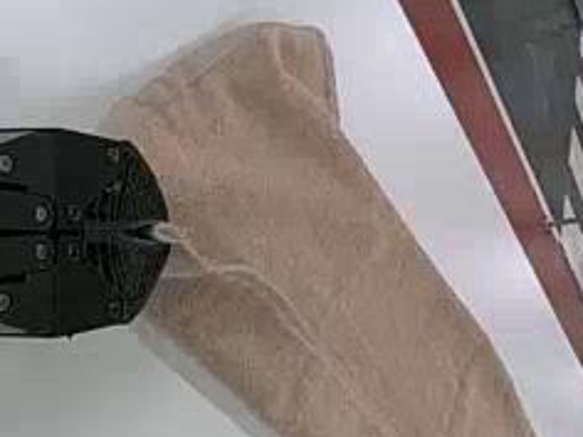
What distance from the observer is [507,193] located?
3.05 m

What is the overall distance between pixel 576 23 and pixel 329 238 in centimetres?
650.4

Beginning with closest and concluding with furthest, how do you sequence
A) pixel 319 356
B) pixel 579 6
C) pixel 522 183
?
pixel 319 356
pixel 522 183
pixel 579 6

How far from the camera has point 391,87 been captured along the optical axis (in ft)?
1.74

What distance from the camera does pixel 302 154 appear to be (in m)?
0.41

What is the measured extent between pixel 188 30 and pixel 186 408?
24.8 cm

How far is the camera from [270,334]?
1.194 feet

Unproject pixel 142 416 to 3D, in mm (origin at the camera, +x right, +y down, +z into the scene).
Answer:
(-86, 115, 318)

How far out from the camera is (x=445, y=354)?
50.6cm

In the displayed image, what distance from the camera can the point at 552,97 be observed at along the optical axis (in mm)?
4264

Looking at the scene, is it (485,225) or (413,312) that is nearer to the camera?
(413,312)

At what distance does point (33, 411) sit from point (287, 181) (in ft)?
0.71

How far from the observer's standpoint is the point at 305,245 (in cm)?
40.8

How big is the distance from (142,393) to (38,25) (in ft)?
0.70

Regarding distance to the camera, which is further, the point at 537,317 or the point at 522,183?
the point at 522,183

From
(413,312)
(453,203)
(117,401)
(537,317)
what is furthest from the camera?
(537,317)

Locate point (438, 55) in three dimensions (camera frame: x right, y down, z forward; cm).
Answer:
(73.4, -81.1, 261.4)

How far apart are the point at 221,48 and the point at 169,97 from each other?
0.06 meters

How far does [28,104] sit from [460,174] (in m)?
0.46

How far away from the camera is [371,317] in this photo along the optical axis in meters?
0.45

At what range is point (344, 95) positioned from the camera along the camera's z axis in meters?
0.48

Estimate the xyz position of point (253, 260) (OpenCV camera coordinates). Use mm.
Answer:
(-25, 29, 372)
